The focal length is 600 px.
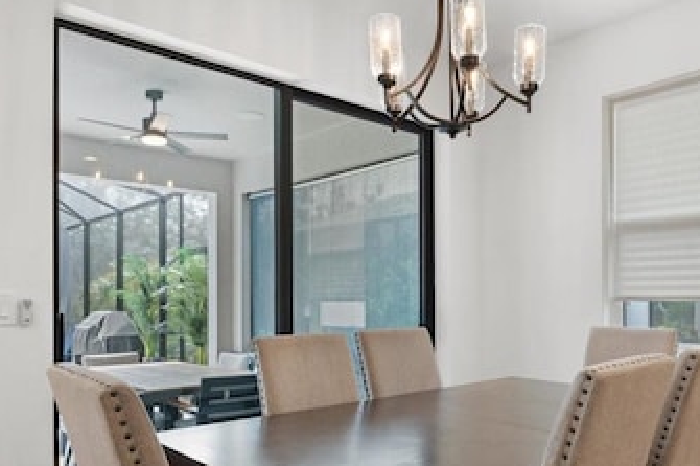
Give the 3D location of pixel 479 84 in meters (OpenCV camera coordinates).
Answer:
(0.42, -0.47, 1.95)

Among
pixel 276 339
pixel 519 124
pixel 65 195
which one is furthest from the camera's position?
pixel 519 124

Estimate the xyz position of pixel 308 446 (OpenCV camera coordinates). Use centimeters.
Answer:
(-11, 58, 157)

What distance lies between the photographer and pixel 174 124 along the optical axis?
320 centimetres

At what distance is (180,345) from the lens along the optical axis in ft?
10.2

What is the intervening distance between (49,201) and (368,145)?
1957 mm

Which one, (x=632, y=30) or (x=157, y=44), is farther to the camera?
(x=632, y=30)

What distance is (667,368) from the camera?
4.26 ft

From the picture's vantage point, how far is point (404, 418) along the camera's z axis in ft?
6.27

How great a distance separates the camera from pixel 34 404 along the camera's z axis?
2.25 meters

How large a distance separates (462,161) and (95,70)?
7.32 feet

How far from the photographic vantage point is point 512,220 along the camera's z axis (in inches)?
154

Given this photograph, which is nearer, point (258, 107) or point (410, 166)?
point (258, 107)

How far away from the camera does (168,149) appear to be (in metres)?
3.23

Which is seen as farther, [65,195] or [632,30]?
[632,30]

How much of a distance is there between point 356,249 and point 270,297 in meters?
0.67

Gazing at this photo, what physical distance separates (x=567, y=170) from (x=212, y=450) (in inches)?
113

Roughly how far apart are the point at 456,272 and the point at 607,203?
101 centimetres

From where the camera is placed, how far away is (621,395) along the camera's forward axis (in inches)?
46.4

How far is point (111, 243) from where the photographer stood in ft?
9.35

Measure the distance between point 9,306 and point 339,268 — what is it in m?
1.79

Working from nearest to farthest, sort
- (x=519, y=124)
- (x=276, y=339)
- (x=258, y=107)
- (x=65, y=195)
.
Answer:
(x=276, y=339) → (x=65, y=195) → (x=258, y=107) → (x=519, y=124)

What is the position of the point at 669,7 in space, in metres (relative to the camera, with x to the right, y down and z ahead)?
(1.73, -1.20, 3.26)
